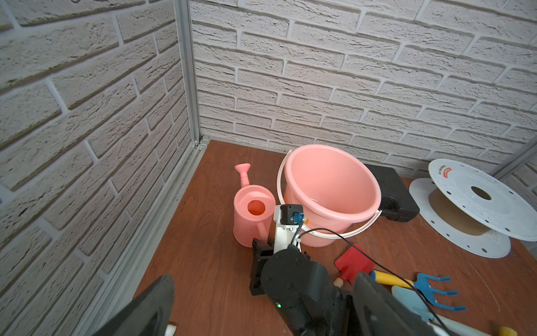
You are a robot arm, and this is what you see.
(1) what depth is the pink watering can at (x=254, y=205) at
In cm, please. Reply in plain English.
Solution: The distance between the lens and the pink watering can at (x=254, y=205) is 45.4 centimetres.
